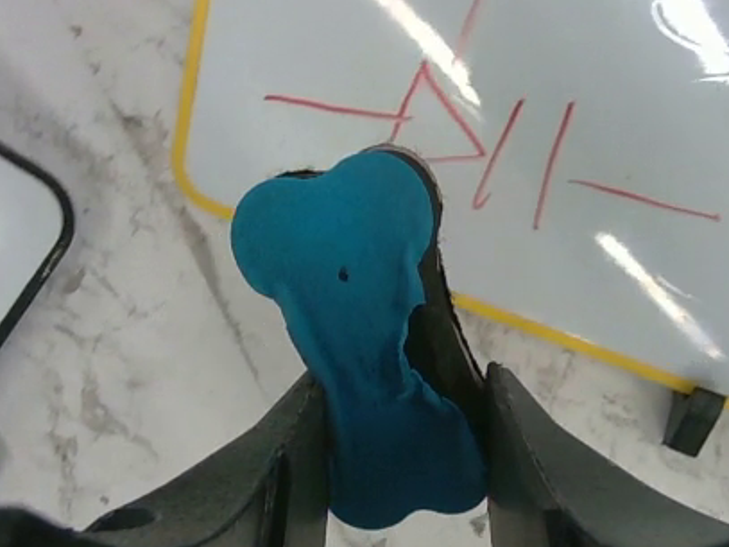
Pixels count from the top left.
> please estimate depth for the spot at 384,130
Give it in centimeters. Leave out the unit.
28.2
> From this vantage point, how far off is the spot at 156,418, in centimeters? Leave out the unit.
32.7
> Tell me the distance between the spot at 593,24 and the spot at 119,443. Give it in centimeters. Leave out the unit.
26.7
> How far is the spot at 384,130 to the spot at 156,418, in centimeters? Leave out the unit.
16.7
